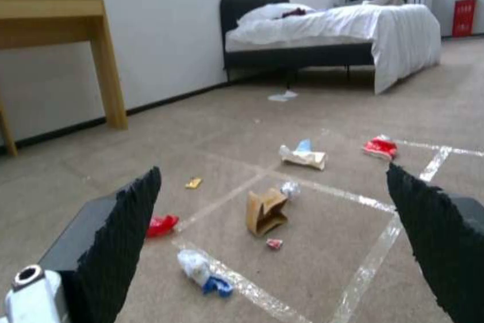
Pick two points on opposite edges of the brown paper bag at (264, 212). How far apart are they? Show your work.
Actual size ≈ 12.5 cm
Opposite edges: (246, 212), (281, 212)
Size in pixels = 281 − 246 = 35 px
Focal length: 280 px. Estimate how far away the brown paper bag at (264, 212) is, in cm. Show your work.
Depth = focal length × actual size / size in pixels = 280 × 12.5 / 35 = 100.0 cm
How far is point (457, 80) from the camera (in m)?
2.48
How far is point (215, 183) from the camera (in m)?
1.29
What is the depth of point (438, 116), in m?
1.75
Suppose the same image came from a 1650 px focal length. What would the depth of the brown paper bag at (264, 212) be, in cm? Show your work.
Depth = focal length × actual size / size in pixels = 1650 × 12.5 / 35 = 589.3 cm
